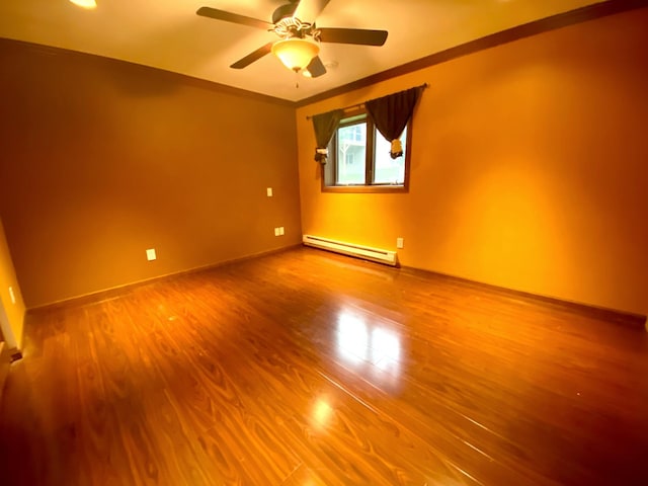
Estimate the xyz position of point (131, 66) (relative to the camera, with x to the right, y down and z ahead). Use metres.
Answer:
(-1.96, -1.79, 2.69)

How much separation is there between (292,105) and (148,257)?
9.83ft

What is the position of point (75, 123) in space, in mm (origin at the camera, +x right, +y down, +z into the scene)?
(-2322, -1121, 2477)

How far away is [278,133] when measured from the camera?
4.08 metres

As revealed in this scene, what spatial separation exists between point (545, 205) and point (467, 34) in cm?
165

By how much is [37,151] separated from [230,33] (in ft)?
6.52

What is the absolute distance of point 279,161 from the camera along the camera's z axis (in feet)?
13.6

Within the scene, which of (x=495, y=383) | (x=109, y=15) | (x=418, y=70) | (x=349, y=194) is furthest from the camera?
(x=349, y=194)

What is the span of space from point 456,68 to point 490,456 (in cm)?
307

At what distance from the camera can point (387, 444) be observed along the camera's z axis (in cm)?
118

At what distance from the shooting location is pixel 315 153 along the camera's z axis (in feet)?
13.4

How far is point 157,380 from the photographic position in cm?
160

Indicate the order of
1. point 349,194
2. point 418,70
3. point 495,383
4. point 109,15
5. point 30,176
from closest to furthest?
point 495,383 → point 109,15 → point 30,176 → point 418,70 → point 349,194

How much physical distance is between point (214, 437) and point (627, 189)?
3179 millimetres

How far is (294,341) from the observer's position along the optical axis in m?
1.94

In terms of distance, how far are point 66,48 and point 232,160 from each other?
1737mm

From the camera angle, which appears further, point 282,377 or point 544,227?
point 544,227

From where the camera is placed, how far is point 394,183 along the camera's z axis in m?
3.38

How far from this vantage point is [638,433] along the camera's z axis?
1.20 meters

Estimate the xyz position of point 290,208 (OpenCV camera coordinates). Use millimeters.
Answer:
(-567, -584, 4430)

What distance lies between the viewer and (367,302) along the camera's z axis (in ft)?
8.31

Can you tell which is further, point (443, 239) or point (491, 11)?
point (443, 239)

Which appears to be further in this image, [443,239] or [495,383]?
[443,239]
